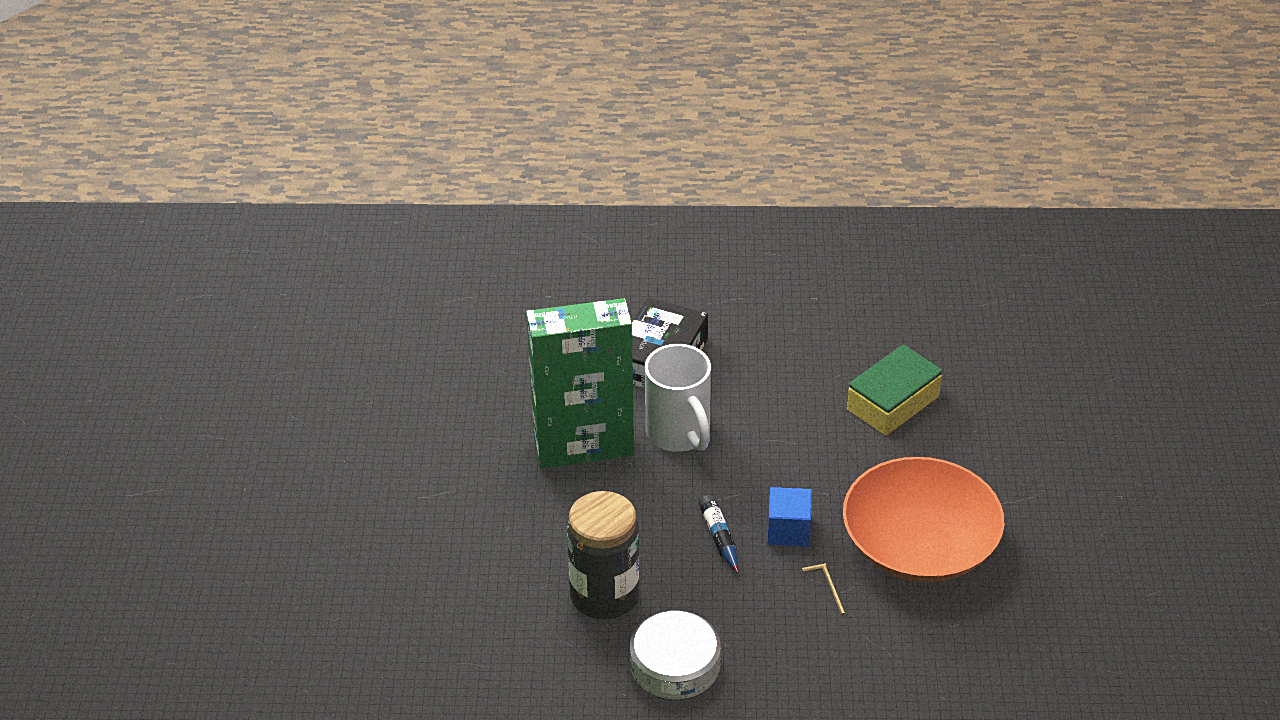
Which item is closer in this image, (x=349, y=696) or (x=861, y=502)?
(x=349, y=696)

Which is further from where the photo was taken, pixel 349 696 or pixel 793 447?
pixel 793 447

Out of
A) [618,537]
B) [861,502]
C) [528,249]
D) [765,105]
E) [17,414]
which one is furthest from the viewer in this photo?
[765,105]

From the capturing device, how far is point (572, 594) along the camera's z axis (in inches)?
82.20

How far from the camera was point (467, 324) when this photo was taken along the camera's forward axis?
239.6 cm

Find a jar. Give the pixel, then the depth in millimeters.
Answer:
[603, 555], 2019 millimeters

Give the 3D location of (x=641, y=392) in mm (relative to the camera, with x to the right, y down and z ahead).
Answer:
(2, 35, 2316)

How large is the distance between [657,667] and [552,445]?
12.10 inches

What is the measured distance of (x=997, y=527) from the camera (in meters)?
2.12

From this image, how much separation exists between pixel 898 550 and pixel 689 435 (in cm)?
24.9

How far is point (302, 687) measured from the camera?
2.03 metres

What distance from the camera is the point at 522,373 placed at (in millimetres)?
2339

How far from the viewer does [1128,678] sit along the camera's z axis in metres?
2.03

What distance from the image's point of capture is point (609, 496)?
2.05 meters

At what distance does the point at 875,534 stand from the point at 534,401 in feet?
1.20

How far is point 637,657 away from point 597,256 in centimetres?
61.1

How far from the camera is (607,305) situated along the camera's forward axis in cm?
213.8

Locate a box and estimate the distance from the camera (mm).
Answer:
(581,382), 2161 mm

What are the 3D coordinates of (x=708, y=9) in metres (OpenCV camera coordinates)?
(0.137, -0.703, 4.350)
